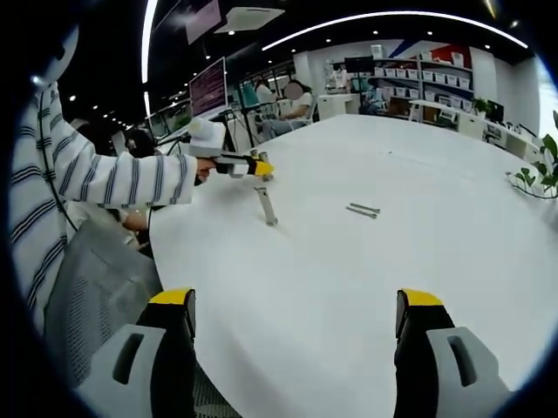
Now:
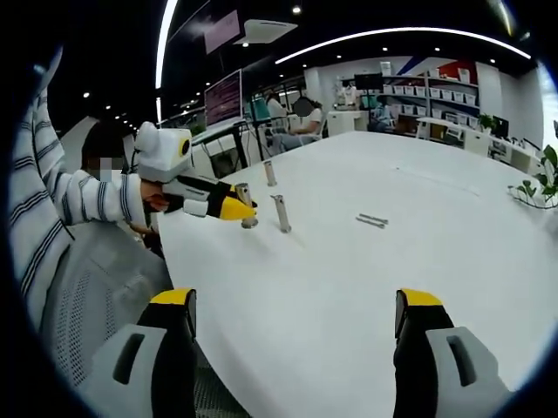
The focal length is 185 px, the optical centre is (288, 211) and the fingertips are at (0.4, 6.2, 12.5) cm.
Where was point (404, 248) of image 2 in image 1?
[399, 239]
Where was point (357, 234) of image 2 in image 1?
[348, 224]
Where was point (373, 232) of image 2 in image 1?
[365, 223]
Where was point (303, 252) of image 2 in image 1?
[292, 245]
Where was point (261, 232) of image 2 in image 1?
[249, 224]
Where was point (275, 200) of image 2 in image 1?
[259, 193]
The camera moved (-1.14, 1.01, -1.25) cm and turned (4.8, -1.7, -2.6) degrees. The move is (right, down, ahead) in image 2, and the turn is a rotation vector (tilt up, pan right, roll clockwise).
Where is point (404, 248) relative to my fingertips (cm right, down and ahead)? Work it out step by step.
Same point in image 1: (399, 239)
Lens distortion: too large to triangulate
Estimated depth ≈ 22.0 cm
Right of the camera ≈ 16.4 cm
Down from the camera ≈ 5.3 cm
From the fingertips = (right, down, depth) - fingertips = (16.4, 5.3, 22.0) - (0.4, 6.2, 12.5) = (16.0, -0.9, 9.5) cm
Is that point where the fingertips would close? no
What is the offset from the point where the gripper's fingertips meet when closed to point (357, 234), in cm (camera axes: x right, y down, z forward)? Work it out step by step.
Same point in image 1: (348, 224)
Lens distortion: small
With the camera's turn undone = (348, 224) rotated by (-4.8, 1.7, 2.6) degrees = (354, 243)
Parallax in y = 243 - 234 = 9 px, too small to triangulate
Estimated depth ≈ 26.8 cm
Right of the camera ≈ 10.5 cm
Down from the camera ≈ 3.5 cm
From the fingertips = (right, down, depth) - fingertips = (10.5, 3.5, 26.8) - (0.4, 6.2, 12.5) = (10.1, -2.7, 14.3) cm
Is that point where the fingertips would close? no
